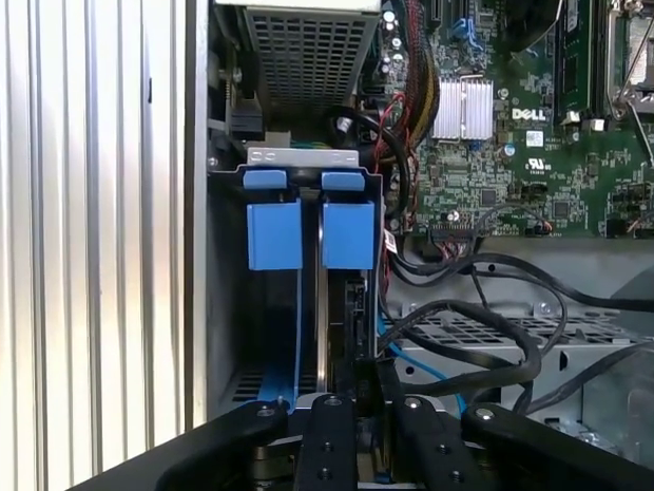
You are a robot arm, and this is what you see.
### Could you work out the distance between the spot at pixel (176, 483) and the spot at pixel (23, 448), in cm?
31.5 cm

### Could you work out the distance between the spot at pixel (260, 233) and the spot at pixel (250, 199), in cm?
1.5 cm

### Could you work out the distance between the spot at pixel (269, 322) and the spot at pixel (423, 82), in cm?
19.2 cm

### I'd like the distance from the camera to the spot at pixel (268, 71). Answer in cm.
21.3 cm

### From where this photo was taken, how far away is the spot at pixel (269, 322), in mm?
308 mm

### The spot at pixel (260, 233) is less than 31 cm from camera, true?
Yes

